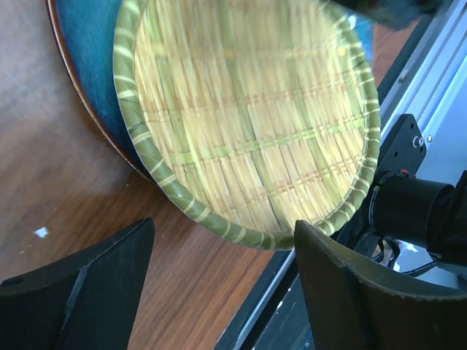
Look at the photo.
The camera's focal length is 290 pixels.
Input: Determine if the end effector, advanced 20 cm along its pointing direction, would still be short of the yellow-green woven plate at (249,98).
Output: no
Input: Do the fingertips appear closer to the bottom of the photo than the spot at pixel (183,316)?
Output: no
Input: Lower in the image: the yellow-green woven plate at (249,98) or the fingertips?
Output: the fingertips
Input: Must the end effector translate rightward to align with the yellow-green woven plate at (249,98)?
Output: yes
